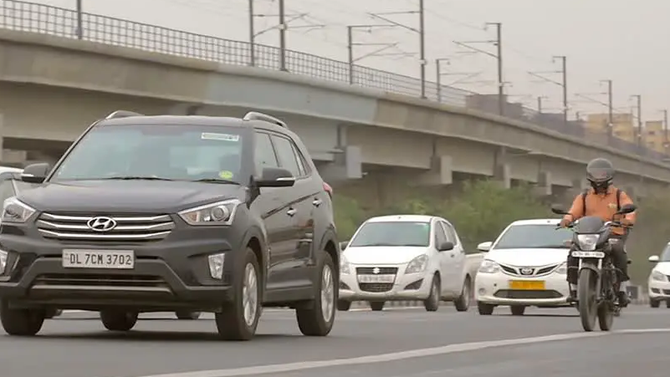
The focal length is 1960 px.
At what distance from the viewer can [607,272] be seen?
2093 cm

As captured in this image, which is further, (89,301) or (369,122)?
(369,122)

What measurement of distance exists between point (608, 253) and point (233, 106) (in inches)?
1606

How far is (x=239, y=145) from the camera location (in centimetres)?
1645

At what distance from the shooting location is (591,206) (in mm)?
21040

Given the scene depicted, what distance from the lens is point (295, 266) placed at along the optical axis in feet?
56.1

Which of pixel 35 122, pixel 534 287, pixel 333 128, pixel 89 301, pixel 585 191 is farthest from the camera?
pixel 333 128

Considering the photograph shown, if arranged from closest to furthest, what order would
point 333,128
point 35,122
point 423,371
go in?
point 423,371, point 35,122, point 333,128

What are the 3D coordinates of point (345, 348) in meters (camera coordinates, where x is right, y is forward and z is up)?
(0.09, 15.43, -1.26)

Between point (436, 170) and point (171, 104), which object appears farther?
point (436, 170)

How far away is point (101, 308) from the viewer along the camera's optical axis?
50.4 feet

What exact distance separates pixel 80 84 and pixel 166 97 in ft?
16.6

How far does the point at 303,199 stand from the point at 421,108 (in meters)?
58.9

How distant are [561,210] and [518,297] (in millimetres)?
9703

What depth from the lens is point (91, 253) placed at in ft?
49.3

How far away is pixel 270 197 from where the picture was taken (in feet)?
53.9

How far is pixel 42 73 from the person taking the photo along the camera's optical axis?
1942 inches

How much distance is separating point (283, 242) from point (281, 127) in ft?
4.99

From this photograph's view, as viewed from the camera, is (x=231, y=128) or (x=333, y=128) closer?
(x=231, y=128)

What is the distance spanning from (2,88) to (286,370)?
37.2m

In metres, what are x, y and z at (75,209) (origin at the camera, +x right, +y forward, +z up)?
(-2.00, 15.13, -0.16)

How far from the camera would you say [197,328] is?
19.5 meters

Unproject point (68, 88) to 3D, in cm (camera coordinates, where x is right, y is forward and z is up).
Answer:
(-689, 5071, 259)
